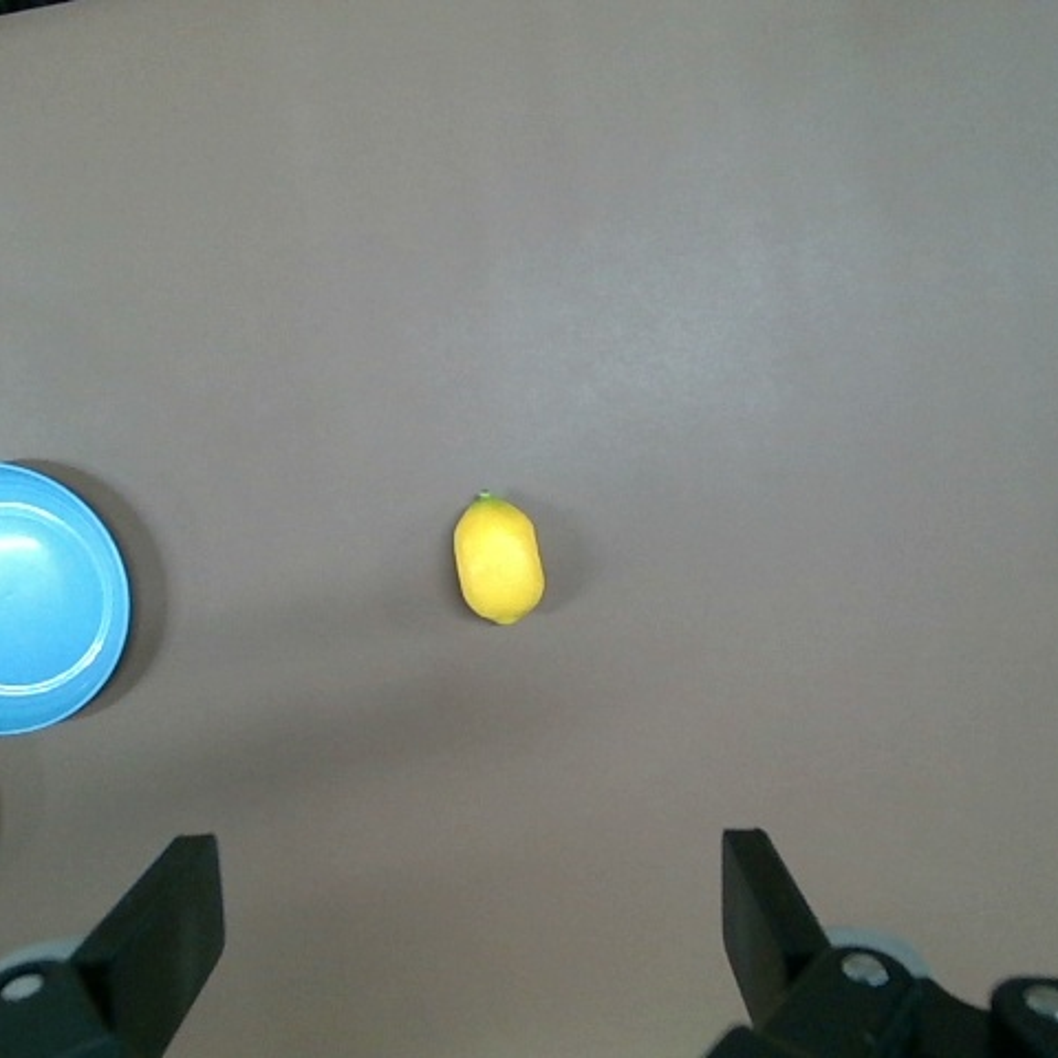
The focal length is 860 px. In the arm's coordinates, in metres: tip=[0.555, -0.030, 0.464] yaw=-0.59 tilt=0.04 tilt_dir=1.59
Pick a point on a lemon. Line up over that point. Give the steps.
Lemon: at (497, 549)
Going straight down, the gripper lands at: (520, 569)
Offset right in the picture ≈ -0.015 m
Offset up in the picture ≈ 0.014 m
Picture right, in the arm's axes = (cos(yaw), sin(yaw)) = (cos(-0.59), sin(-0.59)) = (0.831, -0.556)
Picture up, in the arm's axes = (-sin(yaw), cos(yaw)) = (0.556, 0.831)
Move = offset right × picture right + offset up × picture up = -0.015 × (0.831, -0.556) + 0.014 × (0.556, 0.831) = (-0.005, 0.020) m
Goal = tip + move = (0.555, -0.030) + (-0.005, 0.020) = (0.550, -0.010) m
Distance to move = √((-0.005)² + 0.020²) = 0.021 m
Lined up already (within 0.02 m)? 0.021 ≥ 0.02, so no
